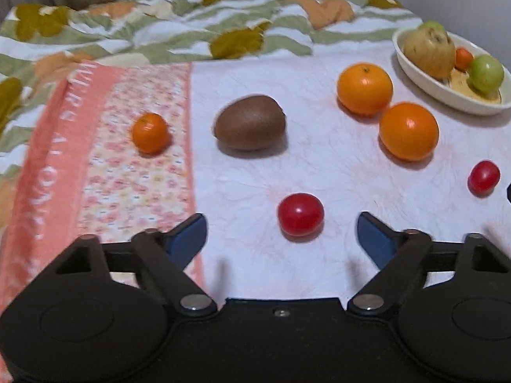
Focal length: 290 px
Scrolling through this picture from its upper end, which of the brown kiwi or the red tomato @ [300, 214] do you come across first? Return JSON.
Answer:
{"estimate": "the brown kiwi"}
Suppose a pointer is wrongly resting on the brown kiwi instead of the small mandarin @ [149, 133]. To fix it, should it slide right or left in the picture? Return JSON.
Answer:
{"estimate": "left"}
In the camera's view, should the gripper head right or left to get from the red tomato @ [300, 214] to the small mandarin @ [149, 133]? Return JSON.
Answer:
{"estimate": "left"}
